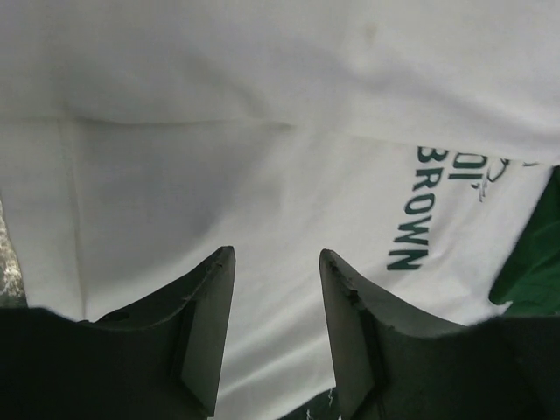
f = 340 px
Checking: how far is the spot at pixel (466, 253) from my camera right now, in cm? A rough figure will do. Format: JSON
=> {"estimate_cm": 29}
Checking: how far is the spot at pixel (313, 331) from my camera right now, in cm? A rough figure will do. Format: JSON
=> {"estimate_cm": 23}
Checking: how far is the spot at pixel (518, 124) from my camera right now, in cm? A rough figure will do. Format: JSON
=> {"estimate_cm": 25}
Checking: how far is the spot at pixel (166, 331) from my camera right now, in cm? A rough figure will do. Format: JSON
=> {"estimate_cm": 6}
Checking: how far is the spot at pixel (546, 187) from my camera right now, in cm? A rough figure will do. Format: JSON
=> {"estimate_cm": 30}
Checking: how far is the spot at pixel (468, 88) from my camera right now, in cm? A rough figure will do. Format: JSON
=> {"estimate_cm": 21}
